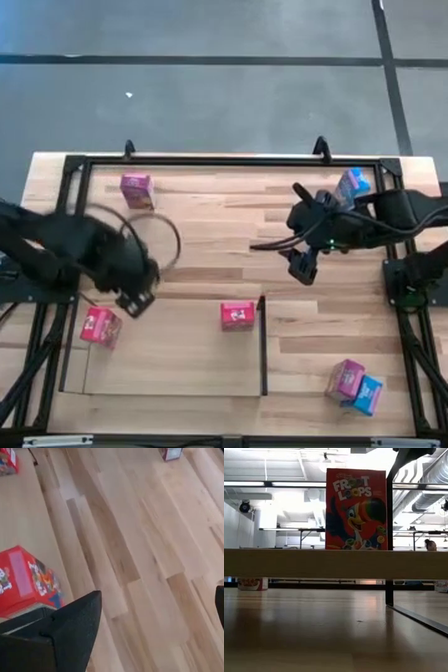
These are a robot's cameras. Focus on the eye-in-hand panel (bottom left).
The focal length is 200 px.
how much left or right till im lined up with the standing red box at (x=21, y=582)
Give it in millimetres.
Left 140 millimetres.

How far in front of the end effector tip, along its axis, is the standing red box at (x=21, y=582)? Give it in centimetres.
9.9 centimetres.

